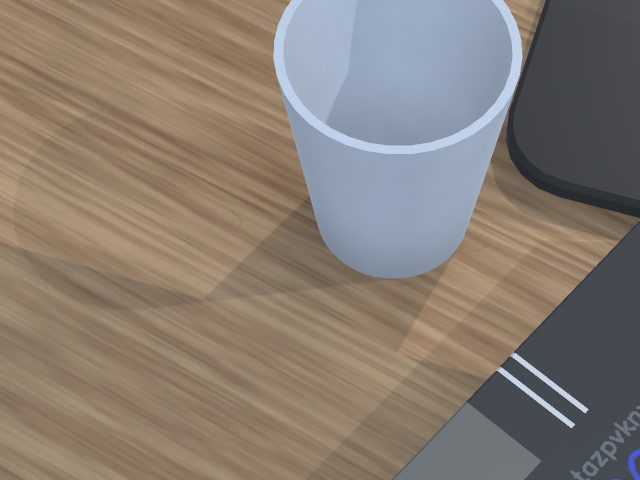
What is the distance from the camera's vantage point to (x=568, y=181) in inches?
25.67

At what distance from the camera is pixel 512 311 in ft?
2.094

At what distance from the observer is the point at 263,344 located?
0.633m

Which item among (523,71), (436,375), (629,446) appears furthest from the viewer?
(523,71)

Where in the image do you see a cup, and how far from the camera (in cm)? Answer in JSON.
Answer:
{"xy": [396, 101], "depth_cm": 64.7}

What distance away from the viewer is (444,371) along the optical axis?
62.7 cm

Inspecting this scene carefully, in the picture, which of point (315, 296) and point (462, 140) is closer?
point (462, 140)

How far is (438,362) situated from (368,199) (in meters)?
0.071

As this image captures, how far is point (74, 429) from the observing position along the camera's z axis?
0.619 m

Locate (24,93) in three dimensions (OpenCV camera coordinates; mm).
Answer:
(-108, -53, 687)

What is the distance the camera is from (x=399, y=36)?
62.1 centimetres

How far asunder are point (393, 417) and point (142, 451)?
0.083m

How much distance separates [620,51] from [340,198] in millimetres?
142

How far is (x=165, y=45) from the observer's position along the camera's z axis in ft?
2.286

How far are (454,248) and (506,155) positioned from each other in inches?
1.79

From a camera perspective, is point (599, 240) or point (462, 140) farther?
point (599, 240)

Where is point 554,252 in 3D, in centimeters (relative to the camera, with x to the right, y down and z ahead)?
(8.1, 0.4, 64.9)

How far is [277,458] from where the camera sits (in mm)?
612
